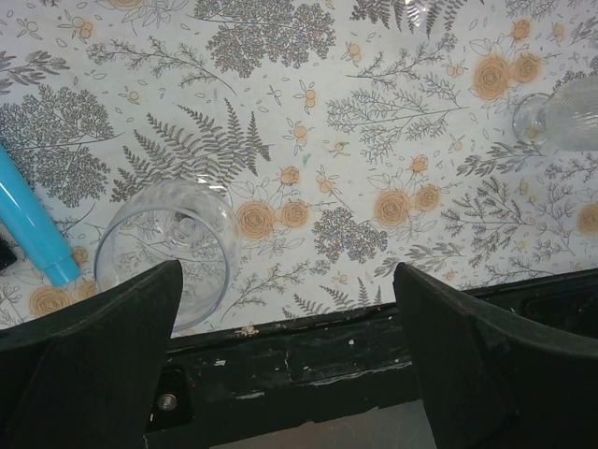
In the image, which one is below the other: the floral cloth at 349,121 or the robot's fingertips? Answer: The robot's fingertips appear below the floral cloth at 349,121 in the image.
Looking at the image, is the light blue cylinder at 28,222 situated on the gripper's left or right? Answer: Easy: left.
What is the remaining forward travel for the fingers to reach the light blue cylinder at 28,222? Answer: Roughly 4.6 inches ahead of the tips.
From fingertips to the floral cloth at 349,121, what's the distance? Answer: It measures 10.1 inches.
